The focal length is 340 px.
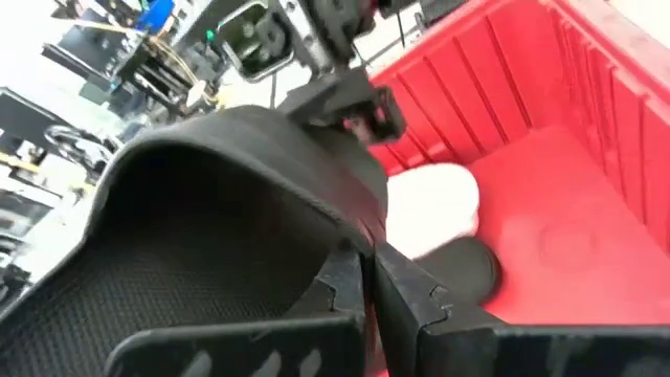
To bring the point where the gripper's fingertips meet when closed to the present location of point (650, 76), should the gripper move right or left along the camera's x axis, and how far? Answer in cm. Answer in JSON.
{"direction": "right", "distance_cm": 17.0}

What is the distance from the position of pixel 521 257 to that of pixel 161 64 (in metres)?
4.910

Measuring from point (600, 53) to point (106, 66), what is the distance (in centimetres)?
482.1

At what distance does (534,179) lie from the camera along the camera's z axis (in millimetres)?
409

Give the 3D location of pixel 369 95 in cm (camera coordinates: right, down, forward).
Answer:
(1.7, -5.3, 18.6)

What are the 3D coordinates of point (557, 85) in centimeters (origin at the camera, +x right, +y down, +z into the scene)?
(24.0, -11.7, 36.6)

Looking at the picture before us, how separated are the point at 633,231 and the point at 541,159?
124 millimetres

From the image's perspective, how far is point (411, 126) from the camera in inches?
16.55

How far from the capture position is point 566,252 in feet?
1.152

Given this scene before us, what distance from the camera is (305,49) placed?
200 mm

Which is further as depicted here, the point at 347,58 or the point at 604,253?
the point at 604,253

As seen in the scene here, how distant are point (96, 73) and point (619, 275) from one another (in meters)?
4.871

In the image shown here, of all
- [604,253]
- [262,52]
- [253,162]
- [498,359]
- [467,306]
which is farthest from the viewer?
[604,253]

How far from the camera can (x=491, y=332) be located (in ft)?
0.123

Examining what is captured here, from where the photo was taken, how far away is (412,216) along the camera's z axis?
43.1 cm

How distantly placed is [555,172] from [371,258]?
1.289 feet

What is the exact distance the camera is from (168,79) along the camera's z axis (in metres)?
4.343

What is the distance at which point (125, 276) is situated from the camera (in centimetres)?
12.1

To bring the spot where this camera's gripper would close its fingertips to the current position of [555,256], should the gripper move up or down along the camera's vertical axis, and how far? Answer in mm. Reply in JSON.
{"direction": "down", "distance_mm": 49}

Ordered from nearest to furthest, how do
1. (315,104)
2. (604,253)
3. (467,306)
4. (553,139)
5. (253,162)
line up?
(467,306), (253,162), (315,104), (604,253), (553,139)

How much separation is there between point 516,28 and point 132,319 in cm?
38.9

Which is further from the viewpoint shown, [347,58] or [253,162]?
[347,58]

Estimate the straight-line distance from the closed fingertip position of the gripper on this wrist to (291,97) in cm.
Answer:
9.2

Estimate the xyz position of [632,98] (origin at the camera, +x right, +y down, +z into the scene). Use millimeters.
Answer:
(190, -60, 215)

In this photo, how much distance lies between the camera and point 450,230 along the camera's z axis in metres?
0.396

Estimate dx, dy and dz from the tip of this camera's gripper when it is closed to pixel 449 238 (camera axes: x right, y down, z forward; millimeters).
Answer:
(122, 36, 291)

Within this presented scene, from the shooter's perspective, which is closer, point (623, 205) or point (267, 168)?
point (267, 168)
